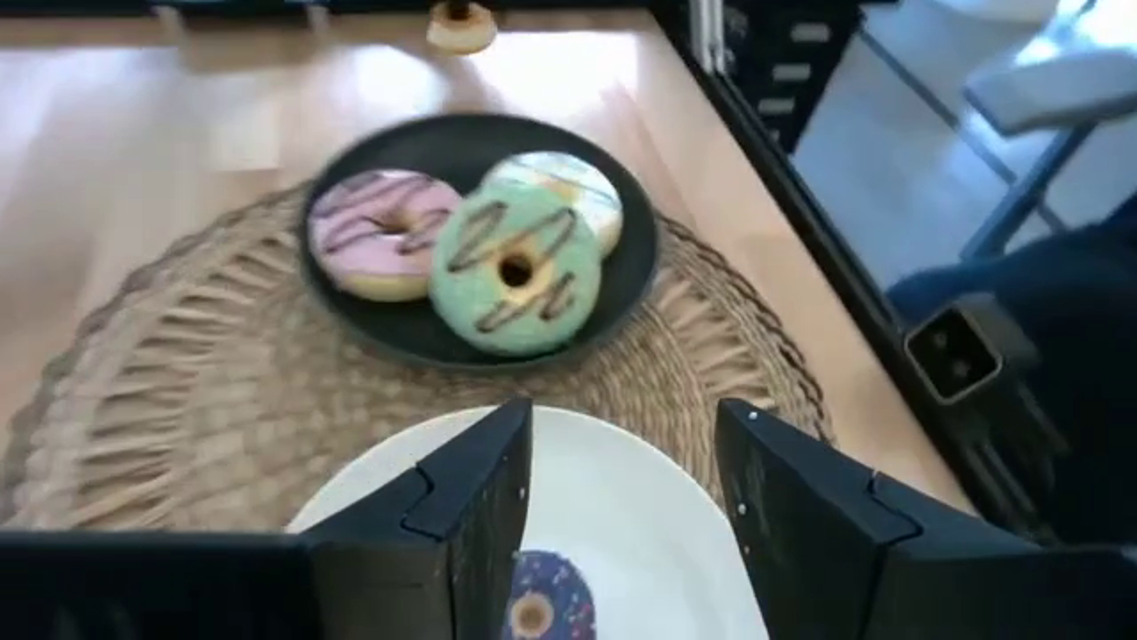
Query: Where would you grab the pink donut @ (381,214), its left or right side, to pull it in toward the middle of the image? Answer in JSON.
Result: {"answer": "right"}
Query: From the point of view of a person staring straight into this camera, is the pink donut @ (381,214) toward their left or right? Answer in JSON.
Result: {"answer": "right"}
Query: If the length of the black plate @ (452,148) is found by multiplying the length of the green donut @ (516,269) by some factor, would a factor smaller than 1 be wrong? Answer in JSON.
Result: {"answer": "yes"}
